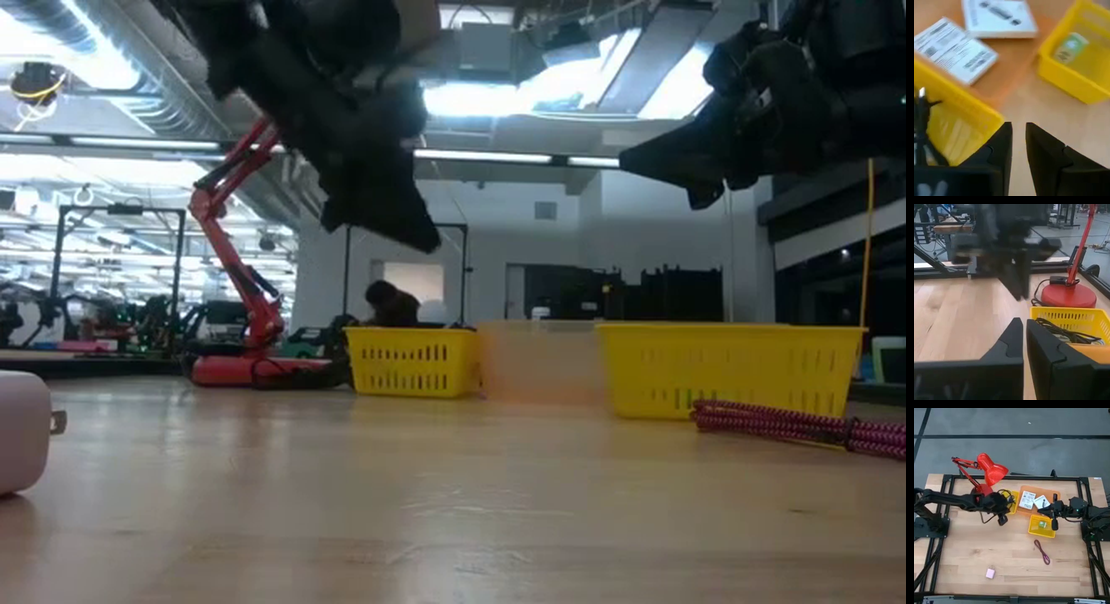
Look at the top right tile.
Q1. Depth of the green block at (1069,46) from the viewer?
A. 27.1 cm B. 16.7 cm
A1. A

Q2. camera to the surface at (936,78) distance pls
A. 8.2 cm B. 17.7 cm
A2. B

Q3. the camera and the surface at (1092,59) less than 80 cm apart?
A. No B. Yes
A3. B

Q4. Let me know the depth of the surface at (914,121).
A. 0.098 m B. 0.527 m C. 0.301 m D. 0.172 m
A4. D

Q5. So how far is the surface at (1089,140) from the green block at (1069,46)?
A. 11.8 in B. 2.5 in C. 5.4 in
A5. C

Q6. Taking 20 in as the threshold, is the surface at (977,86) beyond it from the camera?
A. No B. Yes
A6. A

